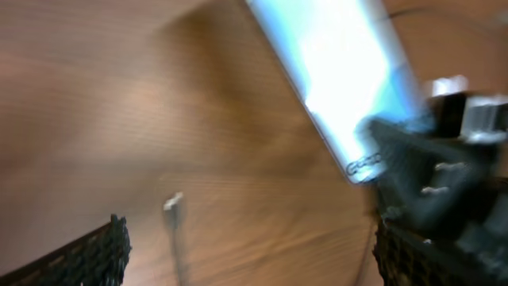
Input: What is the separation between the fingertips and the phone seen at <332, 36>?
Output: Looks like 14 cm.
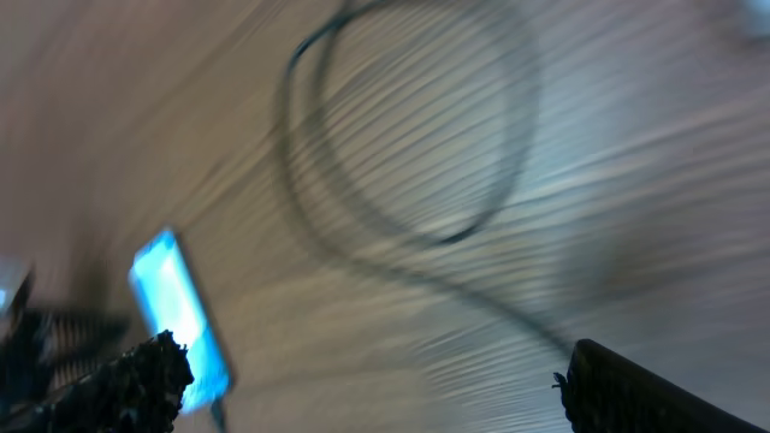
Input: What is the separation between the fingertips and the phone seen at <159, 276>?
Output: Looks like 36 cm.
